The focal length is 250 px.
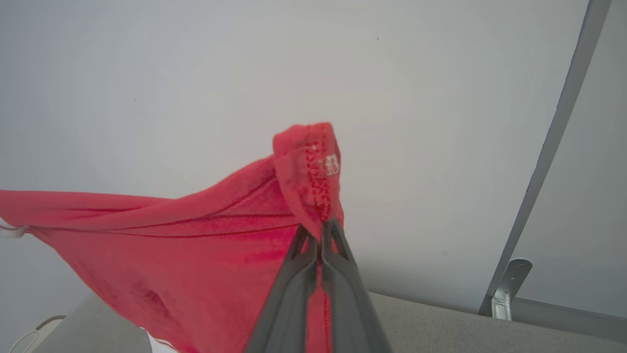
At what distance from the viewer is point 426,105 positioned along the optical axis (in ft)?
1.22

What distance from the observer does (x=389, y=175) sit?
0.45 meters

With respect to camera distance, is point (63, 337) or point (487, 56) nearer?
point (487, 56)

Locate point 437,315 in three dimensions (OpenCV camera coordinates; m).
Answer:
(0.192, 0.215, 0.379)

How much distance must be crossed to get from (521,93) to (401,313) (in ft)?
1.20

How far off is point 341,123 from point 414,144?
125 mm

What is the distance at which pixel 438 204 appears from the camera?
45.8cm

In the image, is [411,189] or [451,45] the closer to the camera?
[451,45]

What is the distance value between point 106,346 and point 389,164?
1.984 feet

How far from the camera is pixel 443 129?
0.38m

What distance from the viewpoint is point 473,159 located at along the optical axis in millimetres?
395

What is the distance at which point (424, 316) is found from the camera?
1.251ft

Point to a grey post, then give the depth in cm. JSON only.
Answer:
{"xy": [552, 146], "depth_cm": 35.3}

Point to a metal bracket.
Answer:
[507, 290]

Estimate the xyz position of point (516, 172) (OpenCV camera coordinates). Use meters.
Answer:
(0.324, -0.006, 0.388)

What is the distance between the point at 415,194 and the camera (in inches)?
18.11

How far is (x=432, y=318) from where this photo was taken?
0.38 m

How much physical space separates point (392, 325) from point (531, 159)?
0.33 metres
